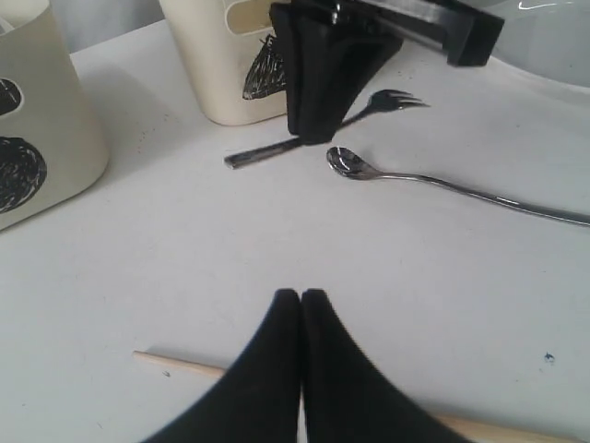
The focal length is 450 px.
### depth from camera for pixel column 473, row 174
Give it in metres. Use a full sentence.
Relative to the camera, pixel column 473, row 174 sits at a depth of 0.359m.

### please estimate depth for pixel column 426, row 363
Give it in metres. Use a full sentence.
Pixel column 426, row 363 has a depth from the camera of 0.249m.

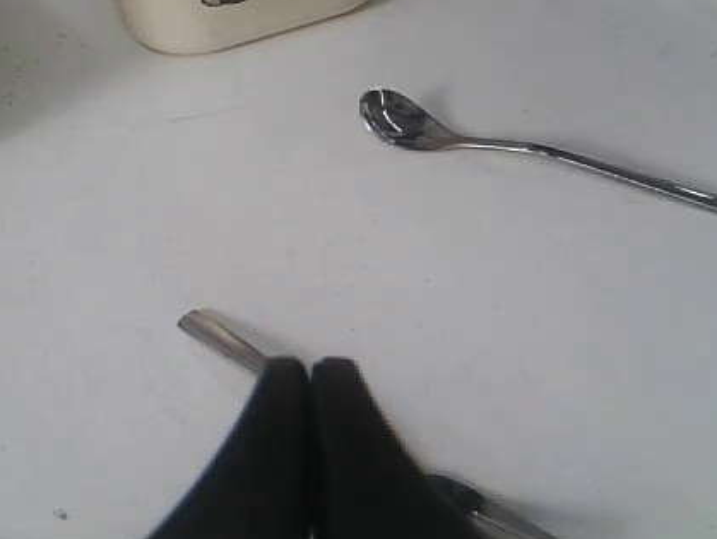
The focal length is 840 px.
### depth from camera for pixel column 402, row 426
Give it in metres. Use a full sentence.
Relative to the camera, pixel column 402, row 426 sits at a depth of 0.272m.

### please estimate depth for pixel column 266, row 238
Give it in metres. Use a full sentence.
Pixel column 266, row 238 has a depth from the camera of 0.338m.

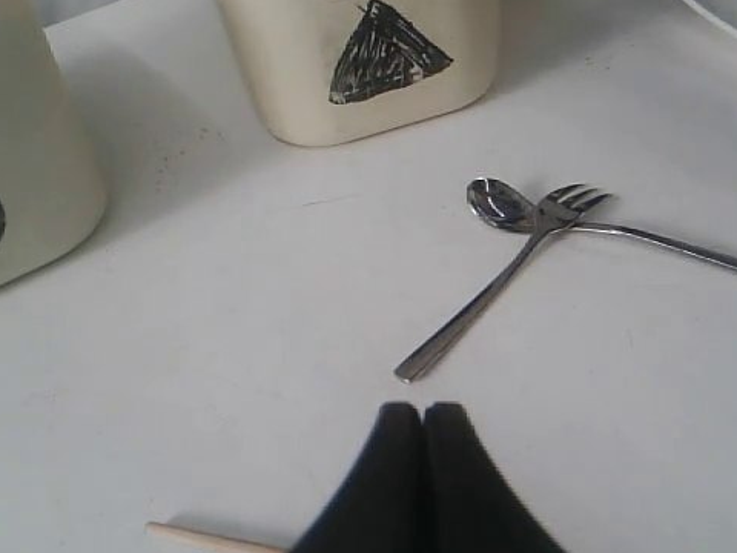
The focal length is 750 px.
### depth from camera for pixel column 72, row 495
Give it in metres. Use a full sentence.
Relative to the camera, pixel column 72, row 495 sits at a depth of 0.300m.

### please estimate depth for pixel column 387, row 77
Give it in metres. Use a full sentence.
Pixel column 387, row 77 has a depth from the camera of 0.418m.

